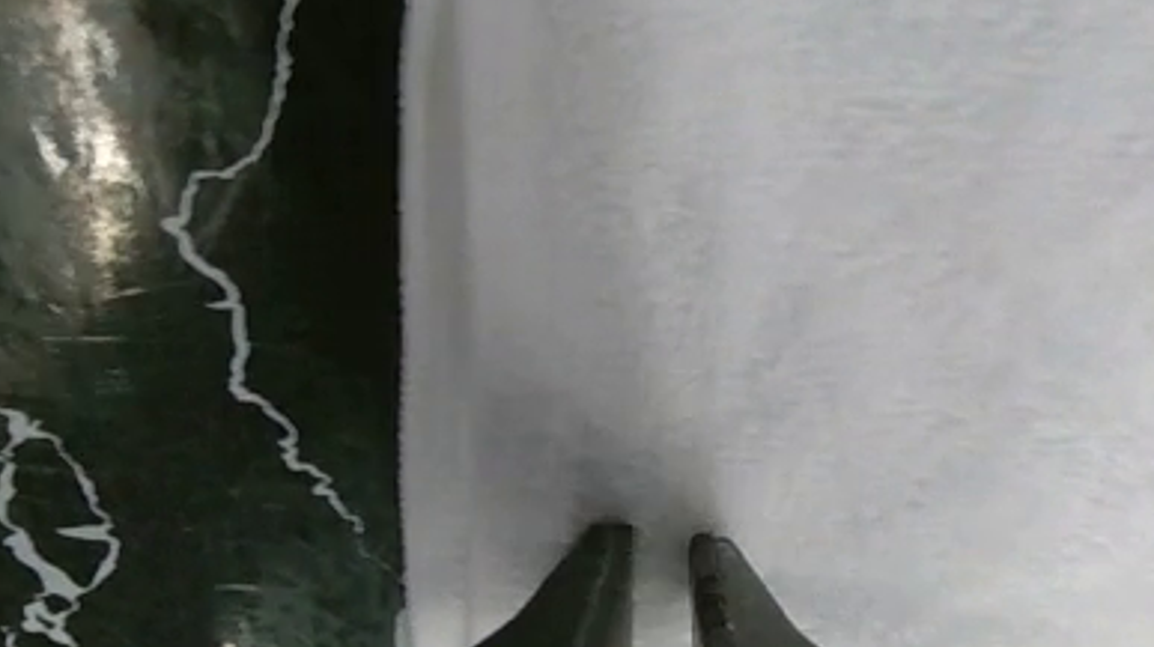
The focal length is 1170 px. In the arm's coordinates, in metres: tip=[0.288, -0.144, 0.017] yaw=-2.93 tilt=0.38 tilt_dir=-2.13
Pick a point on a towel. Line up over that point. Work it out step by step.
Towel: pixel (907, 228)
Spot straight below the gripper: (647, 541)
Gap right in the image ≈ 0.029 m
Gap up in the image ≈ 0.044 m
Image right, in the arm's axes = (cos(yaw), sin(yaw)) = (cos(-2.93), sin(-2.93)) = (-0.978, -0.210)
Image up, in the arm's axes = (-sin(yaw), cos(yaw)) = (0.210, -0.978)
Move = gap right * image right + gap up * image up = 0.029 * (-0.978, -0.210) + 0.044 * (0.210, -0.978) = (-0.019, -0.049) m
Target = tip + move = (0.288, -0.144) + (-0.019, -0.049) = (0.269, -0.193) m
Length of the move = sqrt((-0.019)^2 + (-0.049)^2) = 0.053 m
Lined up to begin with (within 0.02 m)? 0.053 >= 0.02, so no
